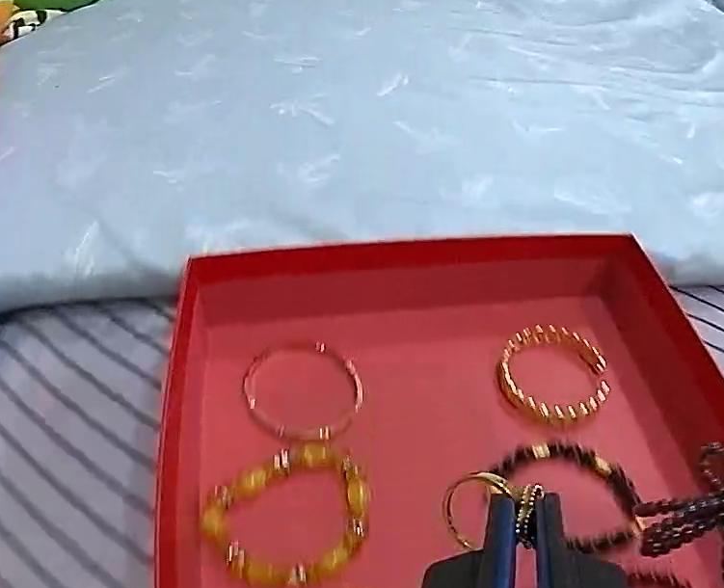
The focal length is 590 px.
1. how far away is the red tray @ (418, 271) from the light blue quilt @ (428, 97)
Roughly is fine.
20 centimetres
2. What's the distance to the red tray @ (418, 271) from the camera position? Roughly is fine.
31 centimetres
3. Quick one: depth of the spot at (637, 267)? Roughly is fine.
29 centimetres
4. Depth estimate for the light blue quilt @ (428, 97), please. Roughly is fine.
44 centimetres
5. So how much further back is the spot at (292, 115) than the spot at (273, 293), then? Roughly is fine.
11 centimetres
6. Which is nearer to the camera, would you say: the spot at (392, 268) or the spot at (663, 574)?
the spot at (663, 574)
7. Quick sanity check: the spot at (303, 207) more than 67 centimetres out from the camera? Answer yes or no.
no
8. What's the depth to the spot at (539, 465)? Roughly is fine.
25 centimetres
